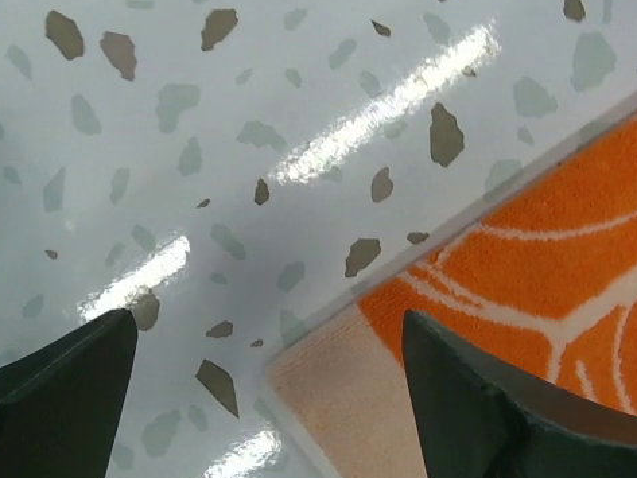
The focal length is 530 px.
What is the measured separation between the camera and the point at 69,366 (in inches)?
3.95

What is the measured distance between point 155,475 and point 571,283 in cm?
18.6

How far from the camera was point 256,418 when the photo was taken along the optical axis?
216mm

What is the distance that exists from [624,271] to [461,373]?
0.146 m

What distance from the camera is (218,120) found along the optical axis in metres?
0.208

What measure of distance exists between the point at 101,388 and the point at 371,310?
0.119 m

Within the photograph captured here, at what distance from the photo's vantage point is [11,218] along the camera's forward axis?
205 millimetres

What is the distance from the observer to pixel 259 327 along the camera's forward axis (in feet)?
0.702

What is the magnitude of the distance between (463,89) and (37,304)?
7.63 inches

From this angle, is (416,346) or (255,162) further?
(255,162)

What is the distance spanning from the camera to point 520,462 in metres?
0.075

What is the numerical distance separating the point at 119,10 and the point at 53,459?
17.3 centimetres

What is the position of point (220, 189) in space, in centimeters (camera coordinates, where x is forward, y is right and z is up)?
(20.9, -4.0, 2.0)

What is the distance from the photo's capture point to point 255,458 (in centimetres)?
21.7

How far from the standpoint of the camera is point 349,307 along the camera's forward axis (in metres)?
0.216

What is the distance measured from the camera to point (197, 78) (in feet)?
0.677

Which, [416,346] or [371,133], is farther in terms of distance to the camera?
[371,133]

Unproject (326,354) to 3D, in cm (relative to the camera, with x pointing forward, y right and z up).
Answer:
(21.5, 0.3, -4.7)

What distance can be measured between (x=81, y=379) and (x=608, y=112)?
217 millimetres

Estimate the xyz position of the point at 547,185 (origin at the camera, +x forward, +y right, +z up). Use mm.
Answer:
(207, 89, 21)
